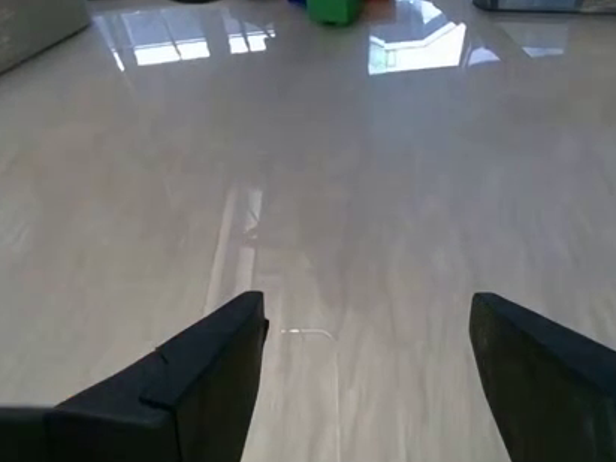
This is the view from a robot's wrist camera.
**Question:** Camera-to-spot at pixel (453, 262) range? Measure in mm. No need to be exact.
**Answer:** about 192 mm

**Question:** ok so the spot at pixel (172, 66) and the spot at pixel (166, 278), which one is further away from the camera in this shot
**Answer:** the spot at pixel (172, 66)

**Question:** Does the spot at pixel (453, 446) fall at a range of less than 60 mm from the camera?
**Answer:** no

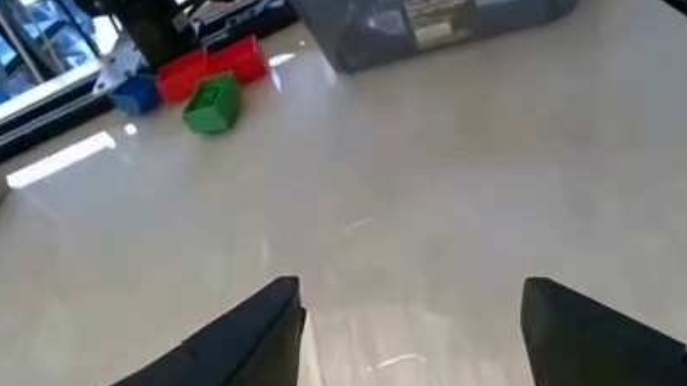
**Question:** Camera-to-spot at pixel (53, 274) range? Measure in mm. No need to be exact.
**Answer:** about 374 mm

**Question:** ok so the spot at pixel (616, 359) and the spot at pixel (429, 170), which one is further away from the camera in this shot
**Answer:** the spot at pixel (429, 170)

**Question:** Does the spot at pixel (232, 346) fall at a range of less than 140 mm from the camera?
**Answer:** yes

